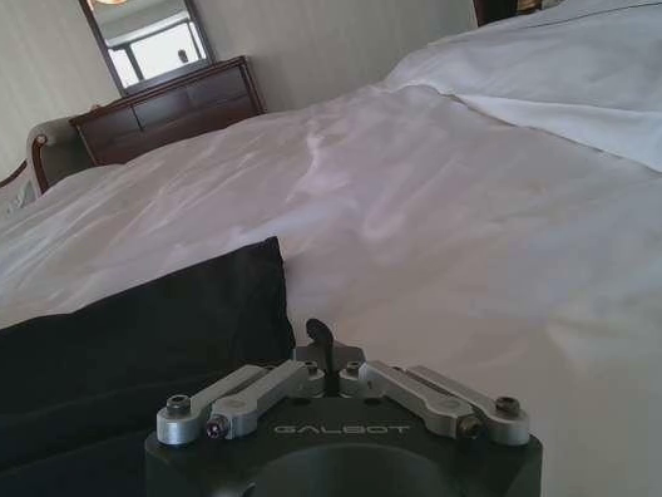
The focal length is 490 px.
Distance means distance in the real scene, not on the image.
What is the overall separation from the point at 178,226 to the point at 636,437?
0.501 metres

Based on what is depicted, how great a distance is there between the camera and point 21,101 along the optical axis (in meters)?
3.299

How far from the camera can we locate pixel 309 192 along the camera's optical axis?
0.572 metres

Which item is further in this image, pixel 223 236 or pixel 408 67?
pixel 408 67

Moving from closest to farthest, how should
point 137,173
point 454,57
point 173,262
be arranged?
point 173,262
point 454,57
point 137,173

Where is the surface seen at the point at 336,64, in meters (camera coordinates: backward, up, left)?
(-3.399, 1.275, -0.038)

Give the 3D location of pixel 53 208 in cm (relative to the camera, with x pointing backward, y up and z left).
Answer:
(-111.0, 9.2, 65.0)

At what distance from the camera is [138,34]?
319.6cm

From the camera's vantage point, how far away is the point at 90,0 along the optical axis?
309.1 centimetres

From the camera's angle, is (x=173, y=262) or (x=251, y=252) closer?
(x=251, y=252)

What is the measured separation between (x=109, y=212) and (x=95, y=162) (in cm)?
255.4

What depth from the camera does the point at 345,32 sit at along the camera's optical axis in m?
3.328

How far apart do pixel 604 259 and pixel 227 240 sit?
319 mm

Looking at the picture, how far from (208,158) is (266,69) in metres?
2.576

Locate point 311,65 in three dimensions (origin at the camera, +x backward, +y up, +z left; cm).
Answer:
(-339.0, 126.6, 13.6)

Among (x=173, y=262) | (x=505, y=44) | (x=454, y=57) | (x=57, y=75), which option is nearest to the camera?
(x=173, y=262)

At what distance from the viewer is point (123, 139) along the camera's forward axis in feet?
9.864

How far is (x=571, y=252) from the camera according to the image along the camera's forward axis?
0.271 meters

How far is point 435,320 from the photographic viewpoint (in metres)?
0.263

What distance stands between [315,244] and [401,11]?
3.344m

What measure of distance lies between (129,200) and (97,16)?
2948mm

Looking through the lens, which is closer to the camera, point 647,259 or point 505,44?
point 647,259

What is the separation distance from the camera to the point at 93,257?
0.563 m
